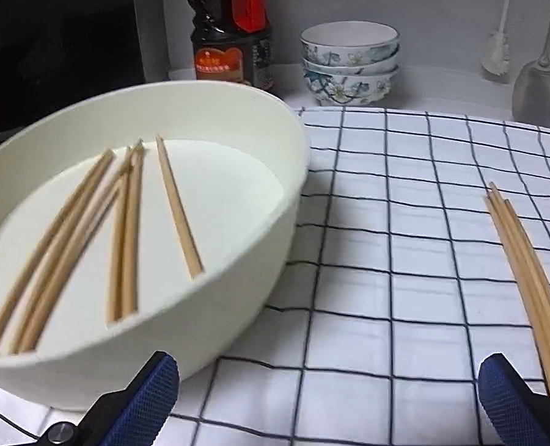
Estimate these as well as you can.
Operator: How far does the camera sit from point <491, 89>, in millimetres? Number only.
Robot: 457
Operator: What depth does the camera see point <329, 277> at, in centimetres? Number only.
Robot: 23.6
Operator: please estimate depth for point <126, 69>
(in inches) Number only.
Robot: 17.8
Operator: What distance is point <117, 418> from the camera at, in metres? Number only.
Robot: 0.074
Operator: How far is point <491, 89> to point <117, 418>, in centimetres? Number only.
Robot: 57.2
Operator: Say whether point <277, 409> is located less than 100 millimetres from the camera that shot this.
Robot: No.
